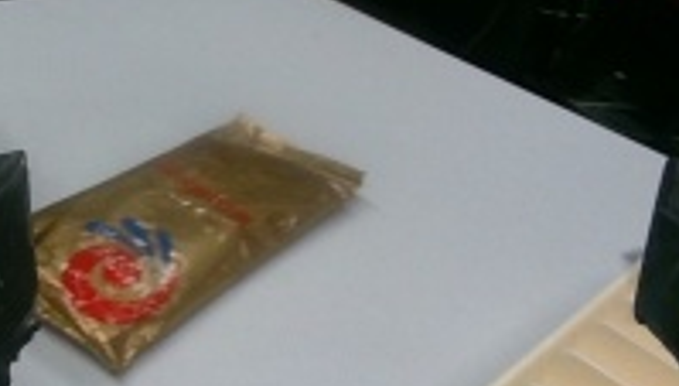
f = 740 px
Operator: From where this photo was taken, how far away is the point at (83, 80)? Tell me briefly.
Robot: 50.3 cm or so.
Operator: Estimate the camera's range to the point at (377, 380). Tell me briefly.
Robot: Depth: 32.8 cm.
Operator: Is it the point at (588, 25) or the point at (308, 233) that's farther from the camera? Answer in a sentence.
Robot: It's the point at (588, 25).
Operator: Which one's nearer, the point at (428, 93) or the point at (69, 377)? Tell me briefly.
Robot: Closer: the point at (69, 377)
